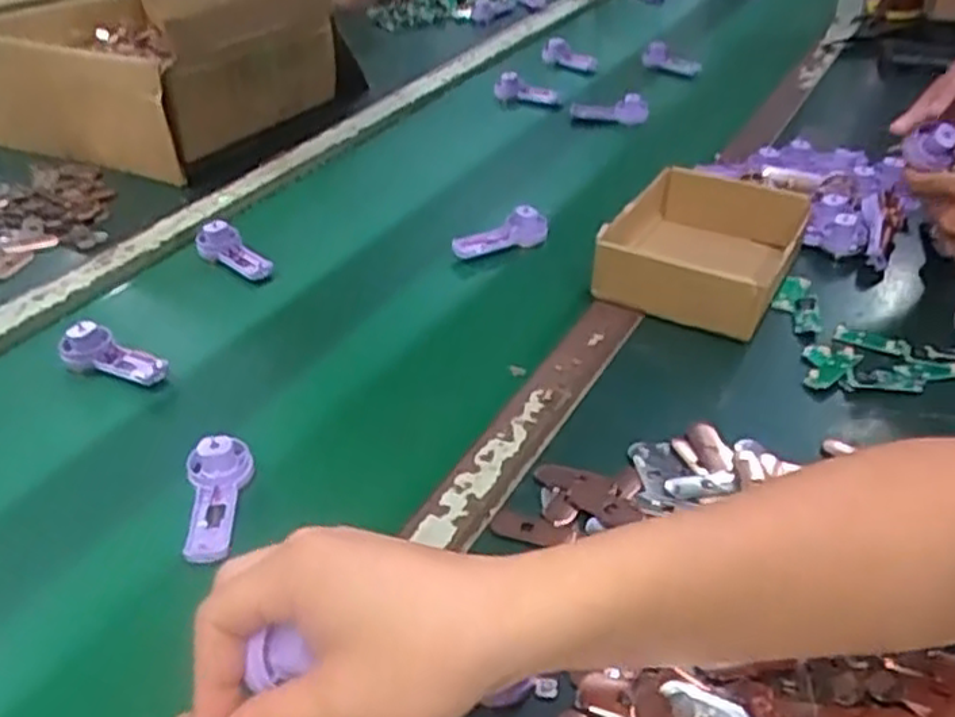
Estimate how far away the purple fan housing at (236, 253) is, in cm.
76.1
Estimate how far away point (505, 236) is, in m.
0.766
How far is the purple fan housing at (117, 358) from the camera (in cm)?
64.2
